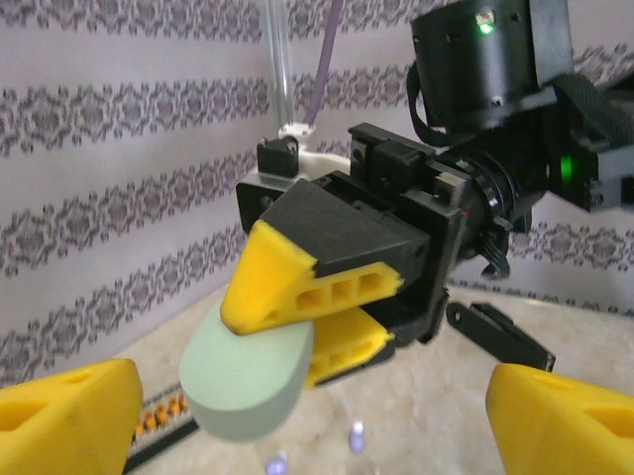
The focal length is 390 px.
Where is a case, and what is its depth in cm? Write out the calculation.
Position in the image: (358, 435)
Edges: (356, 422), (356, 452)
Size in the image = 452 - 422 = 30 px
True size ≈ 2.9 cm
Depth = focal length · true size / size in the image = 390 · 2.9 / 30 = 37.7 cm
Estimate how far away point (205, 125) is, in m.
0.678
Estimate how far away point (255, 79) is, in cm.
76.4
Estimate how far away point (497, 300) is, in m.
0.638
